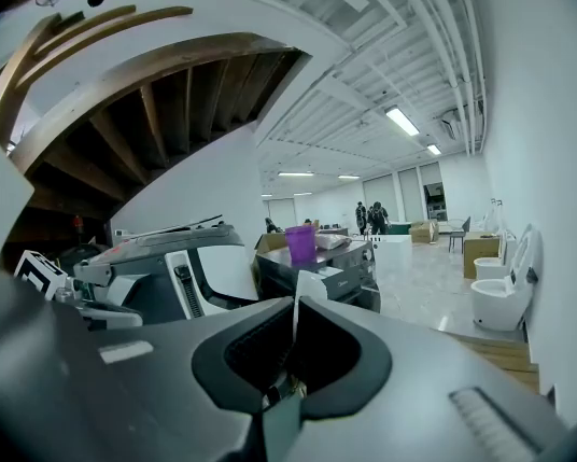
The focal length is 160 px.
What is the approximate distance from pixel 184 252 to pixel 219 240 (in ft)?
0.487

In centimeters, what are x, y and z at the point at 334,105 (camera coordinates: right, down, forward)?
(64.4, -182.8, 191.4)

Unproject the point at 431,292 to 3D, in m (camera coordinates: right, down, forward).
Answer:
(1.977, 0.908, 1.751)

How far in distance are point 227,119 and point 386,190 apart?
4.629 meters

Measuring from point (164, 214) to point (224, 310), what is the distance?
1466 mm

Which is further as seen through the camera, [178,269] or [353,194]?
[353,194]

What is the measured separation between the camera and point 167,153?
1428mm

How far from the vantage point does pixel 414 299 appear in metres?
1.739

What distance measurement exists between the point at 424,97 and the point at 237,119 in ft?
9.010

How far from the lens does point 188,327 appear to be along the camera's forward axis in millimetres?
58

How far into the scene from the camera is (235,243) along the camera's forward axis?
703mm

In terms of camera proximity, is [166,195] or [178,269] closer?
[178,269]

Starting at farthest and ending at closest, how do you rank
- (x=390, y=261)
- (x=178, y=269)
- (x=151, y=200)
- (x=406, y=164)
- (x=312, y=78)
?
1. (x=406, y=164)
2. (x=390, y=261)
3. (x=151, y=200)
4. (x=312, y=78)
5. (x=178, y=269)

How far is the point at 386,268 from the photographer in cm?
296.1

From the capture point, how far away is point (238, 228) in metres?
1.964

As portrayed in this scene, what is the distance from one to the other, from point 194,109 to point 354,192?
4.719 m

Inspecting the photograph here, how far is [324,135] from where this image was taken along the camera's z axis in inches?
111.99

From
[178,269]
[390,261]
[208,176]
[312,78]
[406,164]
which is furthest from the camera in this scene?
[406,164]

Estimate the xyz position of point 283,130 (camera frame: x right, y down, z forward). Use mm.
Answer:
(-106, -1765, 2575)

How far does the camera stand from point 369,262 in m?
0.921

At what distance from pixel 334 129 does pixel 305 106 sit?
0.961 m

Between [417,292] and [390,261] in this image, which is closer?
[417,292]

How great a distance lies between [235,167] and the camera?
1924mm
